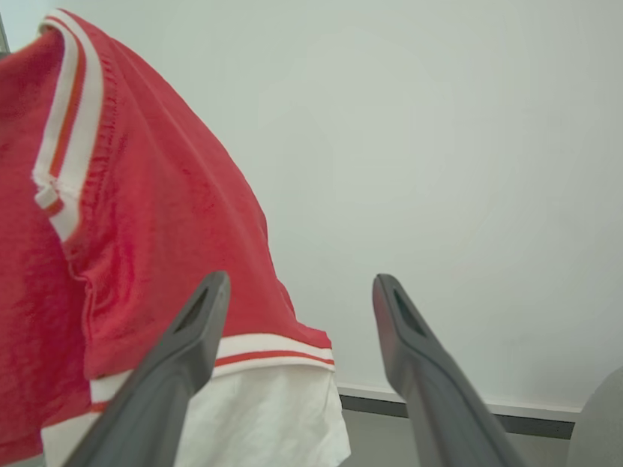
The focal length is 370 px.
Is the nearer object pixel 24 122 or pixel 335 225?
pixel 24 122

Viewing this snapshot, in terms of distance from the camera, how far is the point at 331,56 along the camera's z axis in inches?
25.72

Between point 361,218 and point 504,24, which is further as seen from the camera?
point 361,218

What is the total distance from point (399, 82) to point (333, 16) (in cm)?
15.8

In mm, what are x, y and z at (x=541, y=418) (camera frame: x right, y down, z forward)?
(442, 355, 673)

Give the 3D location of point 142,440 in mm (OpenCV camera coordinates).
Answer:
(-29, 35, 59)

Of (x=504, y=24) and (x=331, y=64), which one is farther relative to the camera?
(x=331, y=64)

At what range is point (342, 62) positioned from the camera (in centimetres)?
64.9

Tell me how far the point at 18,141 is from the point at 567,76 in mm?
660

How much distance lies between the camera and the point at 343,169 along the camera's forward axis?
698mm

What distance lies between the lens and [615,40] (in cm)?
51.2

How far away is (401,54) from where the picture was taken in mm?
615

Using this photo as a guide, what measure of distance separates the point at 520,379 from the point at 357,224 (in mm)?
433

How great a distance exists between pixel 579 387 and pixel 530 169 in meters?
0.41

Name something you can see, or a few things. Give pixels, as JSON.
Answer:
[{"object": "hanging clothing", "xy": [13, 261]}]

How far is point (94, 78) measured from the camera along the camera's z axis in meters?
0.14

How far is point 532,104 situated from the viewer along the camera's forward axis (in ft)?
1.86

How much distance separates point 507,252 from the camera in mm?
633
